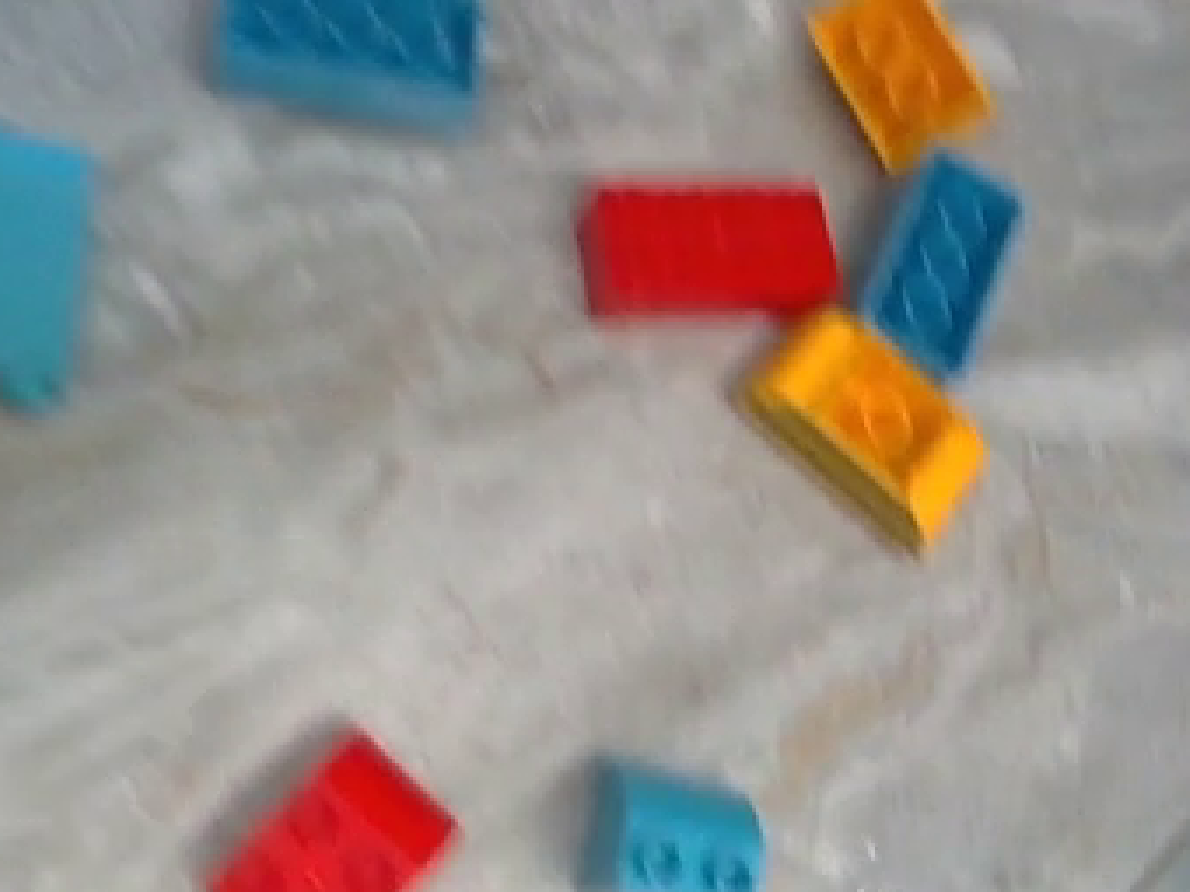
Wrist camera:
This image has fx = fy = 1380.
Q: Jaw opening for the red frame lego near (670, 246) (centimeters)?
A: 3.4 cm
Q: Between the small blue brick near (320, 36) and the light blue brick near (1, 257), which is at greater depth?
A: the small blue brick
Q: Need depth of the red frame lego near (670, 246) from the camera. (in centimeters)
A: 34.6 cm
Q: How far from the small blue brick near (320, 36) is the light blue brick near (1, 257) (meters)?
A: 0.100 m
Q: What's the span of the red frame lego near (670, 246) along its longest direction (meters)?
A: 0.066 m
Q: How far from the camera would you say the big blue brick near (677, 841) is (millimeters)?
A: 288 mm
